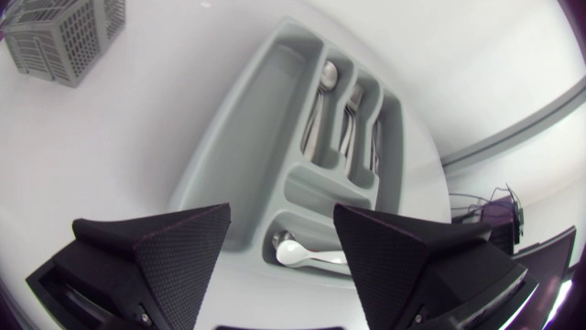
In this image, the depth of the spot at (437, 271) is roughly 3.7 cm.
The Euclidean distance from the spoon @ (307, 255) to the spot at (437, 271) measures 19.9 cm.
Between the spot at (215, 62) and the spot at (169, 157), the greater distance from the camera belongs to the spot at (215, 62).
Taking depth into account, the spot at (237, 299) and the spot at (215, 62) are 30.6 cm apart.
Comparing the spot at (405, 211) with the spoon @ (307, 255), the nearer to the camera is the spoon @ (307, 255).
